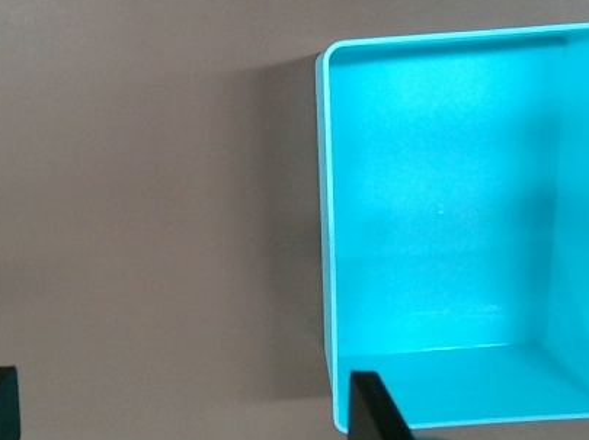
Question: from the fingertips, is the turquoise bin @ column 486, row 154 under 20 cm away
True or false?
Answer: False

